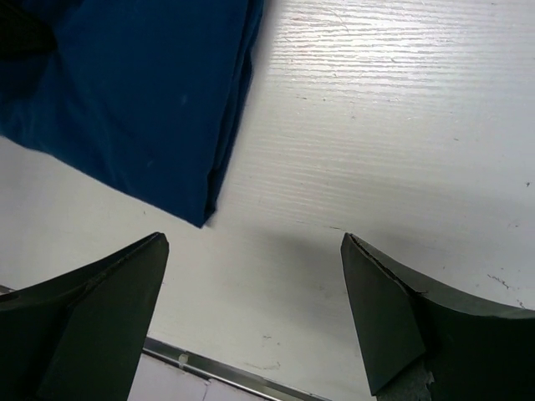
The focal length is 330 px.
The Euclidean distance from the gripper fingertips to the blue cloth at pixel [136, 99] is 17.9 cm.
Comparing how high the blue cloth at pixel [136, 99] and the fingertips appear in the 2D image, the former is higher.
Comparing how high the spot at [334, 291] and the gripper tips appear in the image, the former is lower.
